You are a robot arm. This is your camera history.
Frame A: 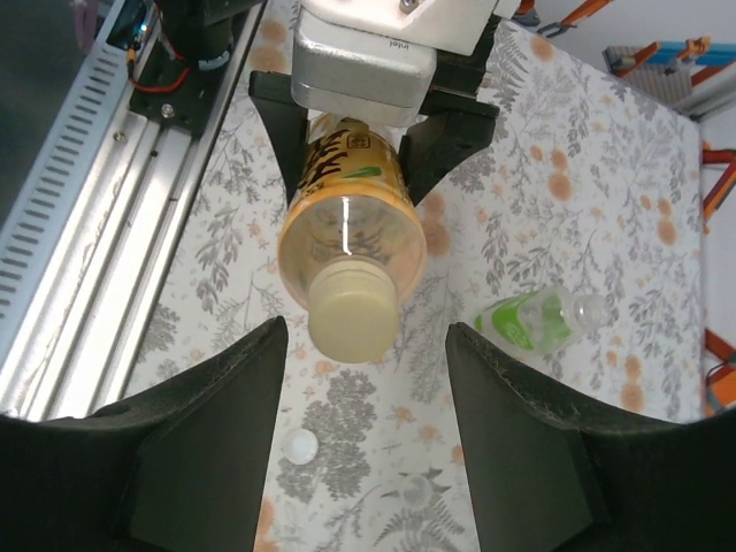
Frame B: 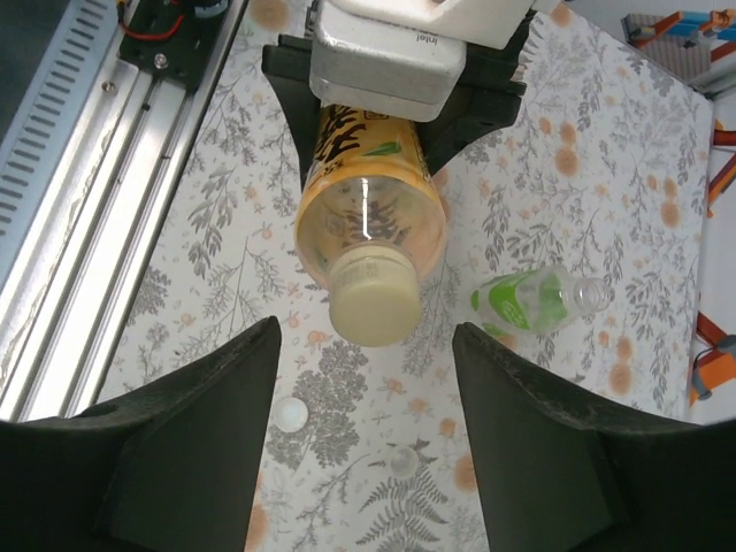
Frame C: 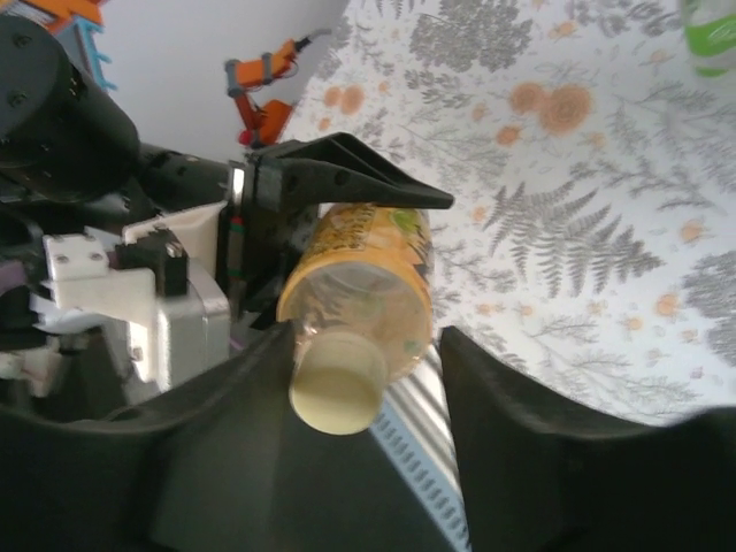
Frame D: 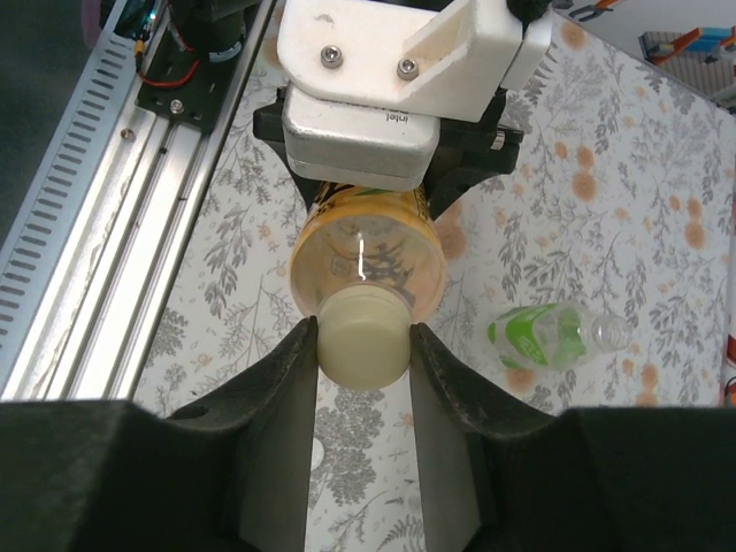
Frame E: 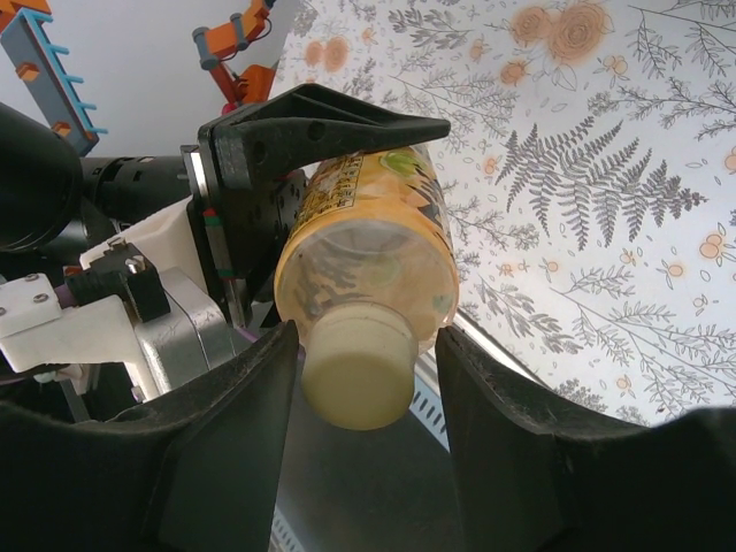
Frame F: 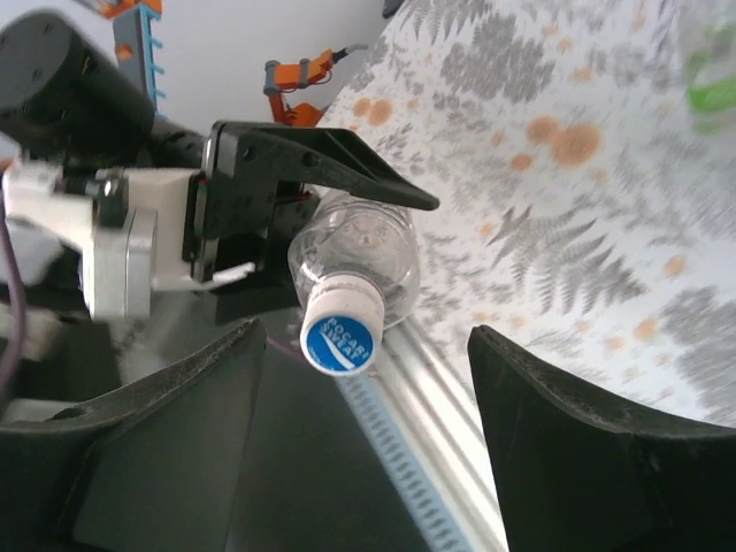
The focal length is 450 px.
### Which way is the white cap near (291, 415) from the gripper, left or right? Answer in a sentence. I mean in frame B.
The white cap near (291, 415) is positioned to the gripper's left.

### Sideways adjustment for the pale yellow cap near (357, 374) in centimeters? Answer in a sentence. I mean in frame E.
For the fingers to line up with the pale yellow cap near (357, 374), the hand should shift 0.2 centimetres left.

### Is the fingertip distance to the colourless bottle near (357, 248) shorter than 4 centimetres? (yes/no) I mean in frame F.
no

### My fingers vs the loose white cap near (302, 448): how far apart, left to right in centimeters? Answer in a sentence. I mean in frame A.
The sideways correction needed to align the end effector with the loose white cap near (302, 448) is 6.2 centimetres left.

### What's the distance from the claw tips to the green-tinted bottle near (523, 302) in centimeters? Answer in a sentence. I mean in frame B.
The green-tinted bottle near (523, 302) lies roughly 30.2 centimetres from the fingertips.

